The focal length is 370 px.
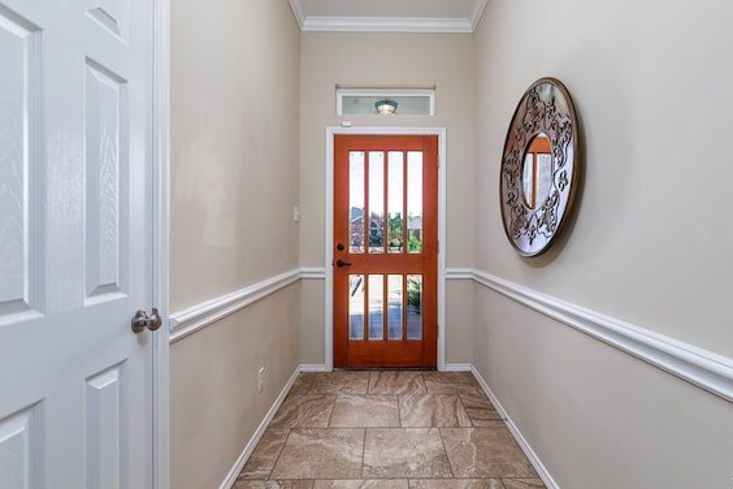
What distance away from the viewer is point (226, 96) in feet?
5.48

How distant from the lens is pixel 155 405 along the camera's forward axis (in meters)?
1.19

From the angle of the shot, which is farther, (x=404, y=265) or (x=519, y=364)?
(x=404, y=265)

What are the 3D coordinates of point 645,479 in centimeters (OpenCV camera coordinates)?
(81, 68, 103)

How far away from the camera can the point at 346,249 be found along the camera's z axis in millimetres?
3136

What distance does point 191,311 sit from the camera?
1.35 meters

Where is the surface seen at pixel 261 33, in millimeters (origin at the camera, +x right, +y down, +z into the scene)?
(-598, -1222, 2130)

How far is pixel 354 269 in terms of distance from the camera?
3.14 m

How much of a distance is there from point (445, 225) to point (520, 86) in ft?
4.31

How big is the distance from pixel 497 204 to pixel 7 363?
2.31 meters

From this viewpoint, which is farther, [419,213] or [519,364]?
[419,213]

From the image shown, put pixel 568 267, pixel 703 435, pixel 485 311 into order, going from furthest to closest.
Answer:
pixel 485 311 > pixel 568 267 > pixel 703 435

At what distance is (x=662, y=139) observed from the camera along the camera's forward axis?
96 centimetres

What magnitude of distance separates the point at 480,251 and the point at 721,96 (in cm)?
209

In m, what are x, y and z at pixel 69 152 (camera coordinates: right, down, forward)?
(-0.66, -0.21, 0.85)

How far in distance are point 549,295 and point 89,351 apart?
5.41 feet

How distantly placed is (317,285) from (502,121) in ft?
6.30

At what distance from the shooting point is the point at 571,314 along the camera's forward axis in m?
1.40

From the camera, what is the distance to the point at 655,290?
0.99 meters

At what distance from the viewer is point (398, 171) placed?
3098mm

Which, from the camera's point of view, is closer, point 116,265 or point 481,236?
point 116,265

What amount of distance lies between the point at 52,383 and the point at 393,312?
250cm

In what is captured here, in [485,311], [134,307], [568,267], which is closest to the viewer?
[134,307]
